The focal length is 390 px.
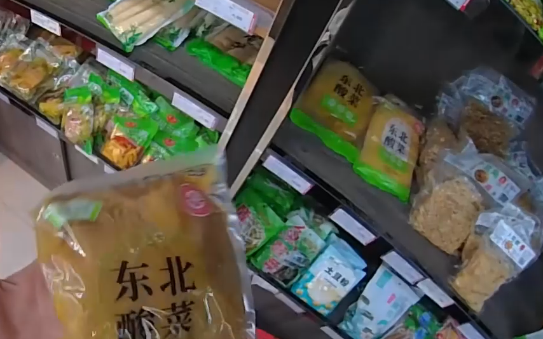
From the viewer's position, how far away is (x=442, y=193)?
0.74 meters

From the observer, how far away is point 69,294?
0.22 m

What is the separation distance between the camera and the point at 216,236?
0.31m

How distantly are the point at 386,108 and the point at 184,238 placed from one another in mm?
686

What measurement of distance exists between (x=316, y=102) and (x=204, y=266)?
1.992 feet

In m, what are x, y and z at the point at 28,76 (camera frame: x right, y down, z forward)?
(-0.804, -0.351, 1.130)

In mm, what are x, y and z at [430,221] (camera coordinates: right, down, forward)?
(337, 93, 760)

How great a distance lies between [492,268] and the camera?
2.416 feet

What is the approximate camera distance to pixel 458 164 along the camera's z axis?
689 mm

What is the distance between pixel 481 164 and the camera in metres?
0.67

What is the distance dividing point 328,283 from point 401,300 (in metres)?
0.27

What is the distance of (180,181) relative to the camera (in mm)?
321

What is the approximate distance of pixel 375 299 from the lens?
3.630 feet

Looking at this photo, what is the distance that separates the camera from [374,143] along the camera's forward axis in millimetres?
828

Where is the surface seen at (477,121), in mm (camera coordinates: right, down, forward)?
(481, -119, 800)
